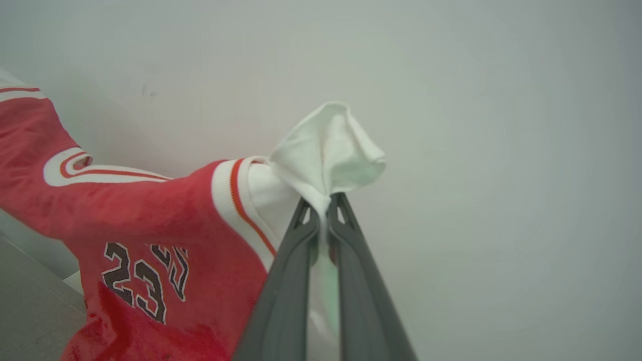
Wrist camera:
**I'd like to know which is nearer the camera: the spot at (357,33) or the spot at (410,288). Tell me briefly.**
Pretty sure it's the spot at (357,33).

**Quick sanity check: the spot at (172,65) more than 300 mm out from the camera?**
Nope

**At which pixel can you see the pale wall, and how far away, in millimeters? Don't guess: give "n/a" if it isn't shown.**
(501,151), 195 mm

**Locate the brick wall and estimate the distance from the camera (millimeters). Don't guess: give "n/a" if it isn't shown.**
n/a

